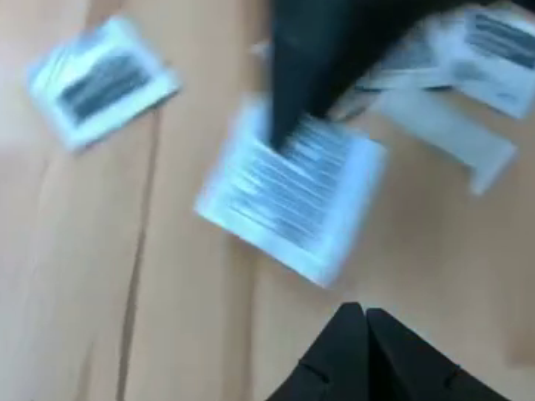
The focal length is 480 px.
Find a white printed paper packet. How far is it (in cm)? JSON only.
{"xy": [101, 79], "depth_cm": 21.3}
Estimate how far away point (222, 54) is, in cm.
22.1
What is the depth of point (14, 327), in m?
0.169
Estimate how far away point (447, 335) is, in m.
0.169
